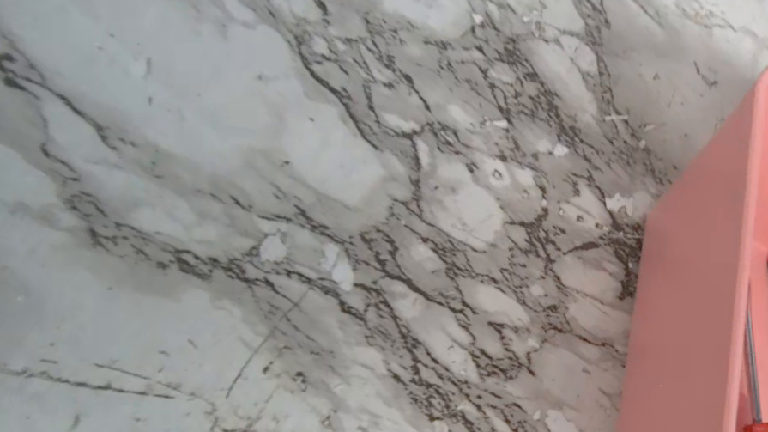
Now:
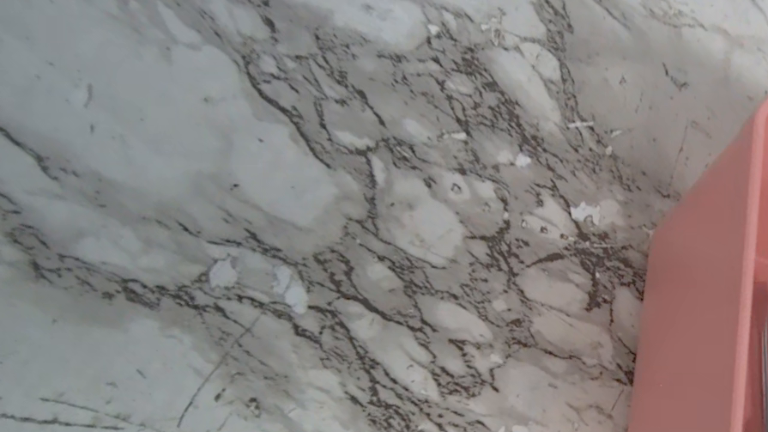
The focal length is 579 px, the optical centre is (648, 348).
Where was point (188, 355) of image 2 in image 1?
[238, 327]
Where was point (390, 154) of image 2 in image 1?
[435, 138]
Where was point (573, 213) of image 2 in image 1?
[608, 203]
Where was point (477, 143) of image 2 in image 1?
[518, 131]
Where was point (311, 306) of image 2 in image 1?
[356, 283]
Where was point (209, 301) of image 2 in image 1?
[259, 275]
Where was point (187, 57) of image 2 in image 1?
[243, 35]
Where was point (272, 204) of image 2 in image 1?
[321, 182]
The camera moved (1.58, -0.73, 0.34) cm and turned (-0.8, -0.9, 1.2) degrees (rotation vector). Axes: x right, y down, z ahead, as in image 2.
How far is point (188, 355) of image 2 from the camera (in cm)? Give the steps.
Match in image 1: (238, 327)
Lens distortion: small
With the camera's turn undone = (238, 327) rotated by (0.8, 0.9, -1.2) degrees = (251, 328)
Shift in x = 251 - 188 = 63 px
Pixels from centre = 251 - 648 = -397 px
Depth = (focal length × move right - pixels from centre × move ahead) / shift = (579 × 1.58 - (-397) × 0.34) / 63 = (914.82 - (-134.98)) / 63 = 1049.8 / 63 = 16.7 cm
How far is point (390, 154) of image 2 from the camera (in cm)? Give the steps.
Match in image 1: (435, 138)
Lens distortion: small, but non-square pixels can throw off triangulation
Estimated depth ≈ 19.7 cm
